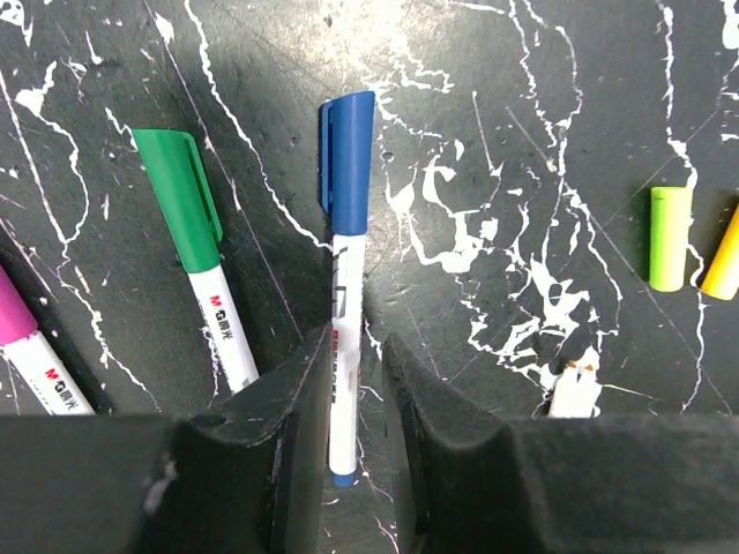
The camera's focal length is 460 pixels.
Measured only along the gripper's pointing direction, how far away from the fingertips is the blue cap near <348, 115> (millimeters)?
It's 34 millimeters.
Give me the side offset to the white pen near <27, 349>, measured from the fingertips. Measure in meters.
It comes to 0.096 meters left.
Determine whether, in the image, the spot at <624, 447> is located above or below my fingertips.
The spot at <624, 447> appears below the fingertips in the image.
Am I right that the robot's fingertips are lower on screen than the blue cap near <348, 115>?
Yes.
